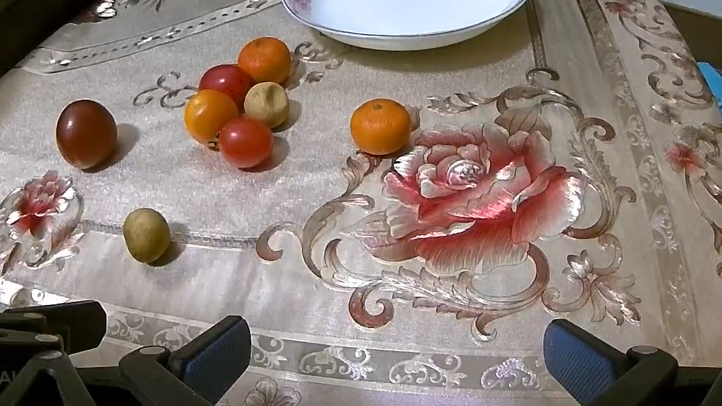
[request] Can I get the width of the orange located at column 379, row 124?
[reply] 3.2 cm.
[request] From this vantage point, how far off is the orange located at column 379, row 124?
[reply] 23.7 cm.
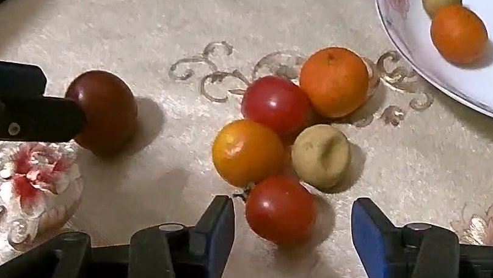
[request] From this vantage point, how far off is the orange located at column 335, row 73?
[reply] 21.8 cm.
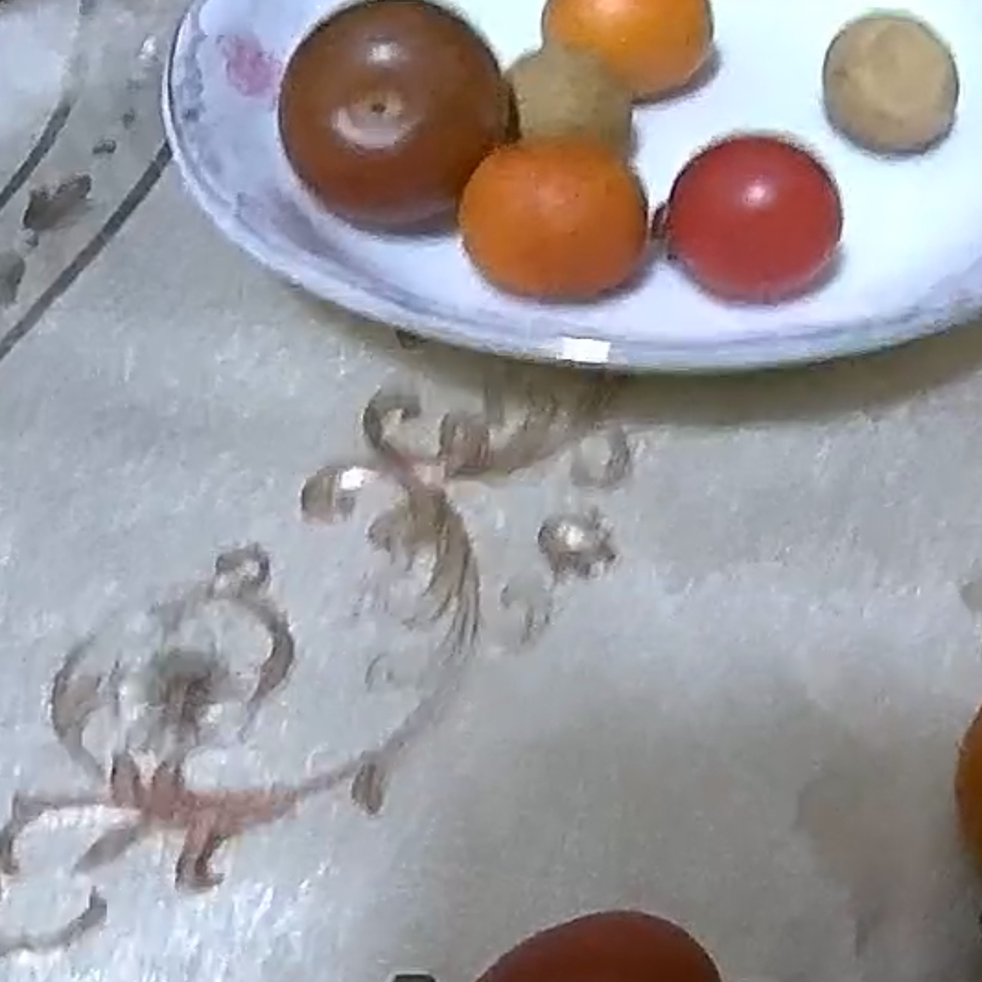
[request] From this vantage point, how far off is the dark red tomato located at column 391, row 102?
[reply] 21.2 cm.
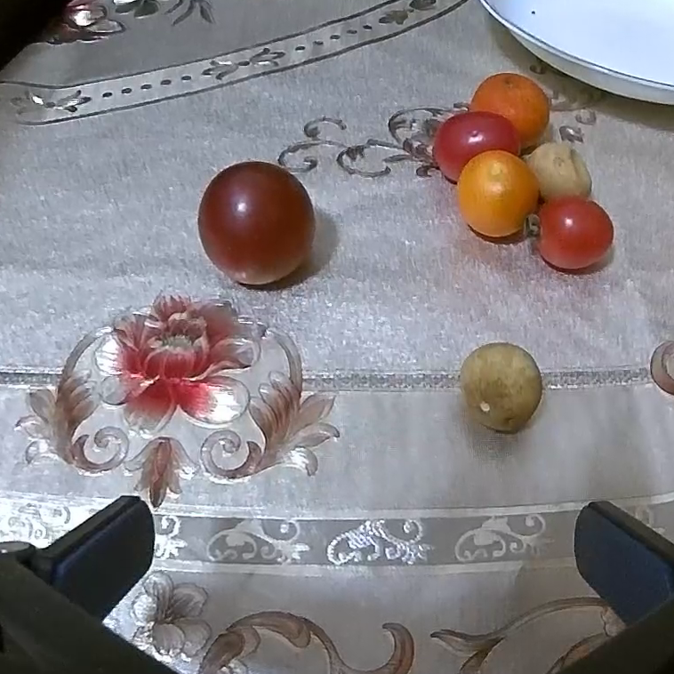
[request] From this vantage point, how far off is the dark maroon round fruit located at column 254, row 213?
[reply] 21.2 cm.
